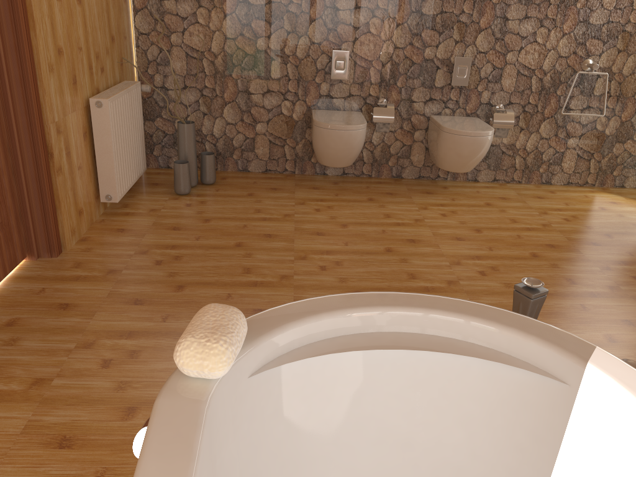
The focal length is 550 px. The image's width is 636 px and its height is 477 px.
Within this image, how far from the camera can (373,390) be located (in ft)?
3.91

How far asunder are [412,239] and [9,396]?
7.14 ft

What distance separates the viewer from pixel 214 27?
3.81 m

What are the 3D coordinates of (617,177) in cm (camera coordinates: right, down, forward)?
(237, -48, 436)

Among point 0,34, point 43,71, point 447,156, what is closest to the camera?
point 0,34

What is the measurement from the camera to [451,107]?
4.09 m

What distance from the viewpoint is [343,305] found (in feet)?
3.74

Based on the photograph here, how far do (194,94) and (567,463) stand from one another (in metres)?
3.56

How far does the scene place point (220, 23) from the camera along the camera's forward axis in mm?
3799

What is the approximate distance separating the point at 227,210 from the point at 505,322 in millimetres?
2582

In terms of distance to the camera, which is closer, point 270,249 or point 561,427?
point 561,427

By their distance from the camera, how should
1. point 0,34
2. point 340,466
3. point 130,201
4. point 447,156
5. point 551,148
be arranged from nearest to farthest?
1. point 340,466
2. point 0,34
3. point 130,201
4. point 447,156
5. point 551,148

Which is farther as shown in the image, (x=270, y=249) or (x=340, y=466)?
(x=270, y=249)

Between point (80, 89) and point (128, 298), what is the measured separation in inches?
48.8

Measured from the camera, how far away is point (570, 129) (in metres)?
4.19

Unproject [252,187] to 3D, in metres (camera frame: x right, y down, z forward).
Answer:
(-0.47, -0.36, 3.93)

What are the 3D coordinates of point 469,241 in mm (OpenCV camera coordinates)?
(891, 20, 3247)

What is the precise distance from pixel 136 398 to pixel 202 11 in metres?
2.83

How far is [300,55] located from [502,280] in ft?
7.03

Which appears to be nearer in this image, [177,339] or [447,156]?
[177,339]

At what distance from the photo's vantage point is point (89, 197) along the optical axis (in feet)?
10.2

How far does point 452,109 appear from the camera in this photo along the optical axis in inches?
161

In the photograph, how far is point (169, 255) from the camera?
287cm
